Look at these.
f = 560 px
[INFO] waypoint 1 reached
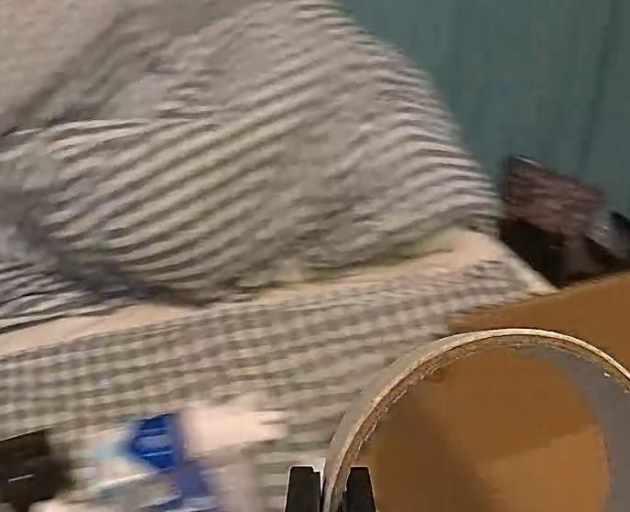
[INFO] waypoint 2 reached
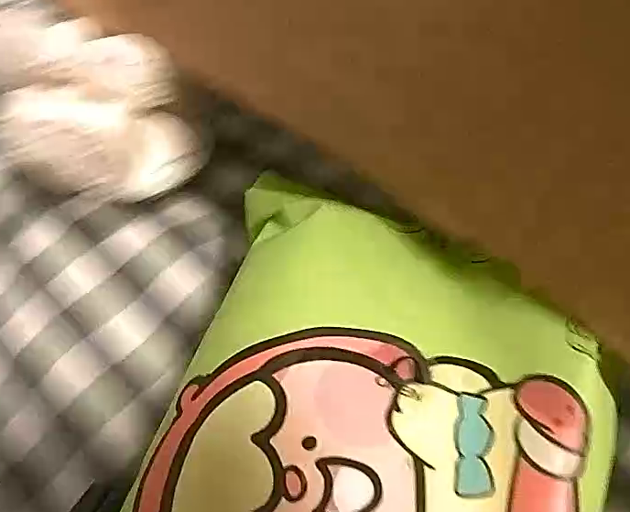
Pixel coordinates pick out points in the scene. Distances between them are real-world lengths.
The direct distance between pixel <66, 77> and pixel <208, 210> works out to 0.061 meters.
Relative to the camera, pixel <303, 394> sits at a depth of 0.089 meters.
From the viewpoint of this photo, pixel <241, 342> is 0.100 meters away.
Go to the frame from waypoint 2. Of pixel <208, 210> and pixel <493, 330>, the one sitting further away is pixel <208, 210>.
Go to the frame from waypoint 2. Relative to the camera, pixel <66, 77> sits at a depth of 0.154 meters.
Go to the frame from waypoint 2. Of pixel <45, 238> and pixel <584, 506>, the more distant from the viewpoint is pixel <45, 238>.
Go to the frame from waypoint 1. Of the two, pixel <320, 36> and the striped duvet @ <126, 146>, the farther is pixel <320, 36>.
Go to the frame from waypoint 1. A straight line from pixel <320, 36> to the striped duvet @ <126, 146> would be 0.255 meters long.
